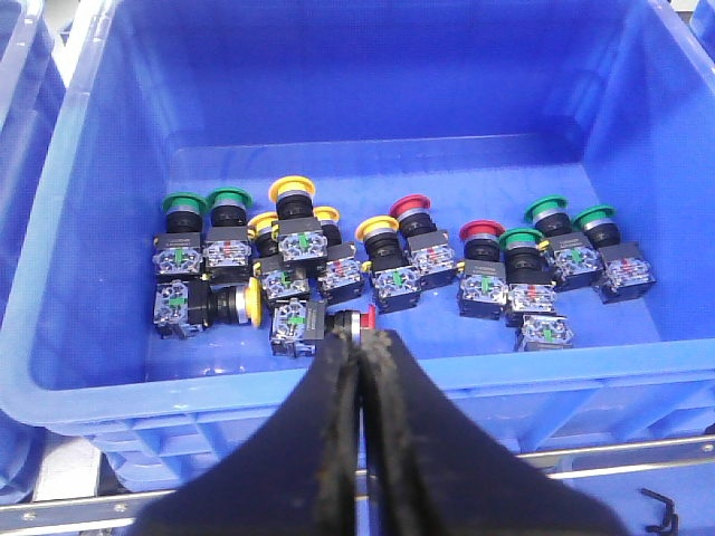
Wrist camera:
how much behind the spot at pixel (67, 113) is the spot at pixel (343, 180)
19.2 cm farther.
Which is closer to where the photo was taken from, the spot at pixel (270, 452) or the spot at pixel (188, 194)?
The spot at pixel (270, 452) is in front.
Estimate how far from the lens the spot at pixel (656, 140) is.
About 43.0 cm.
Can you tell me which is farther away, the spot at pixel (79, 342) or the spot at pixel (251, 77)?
The spot at pixel (251, 77) is the farther one.
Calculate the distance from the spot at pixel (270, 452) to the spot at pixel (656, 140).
I'd say 44.9 cm.
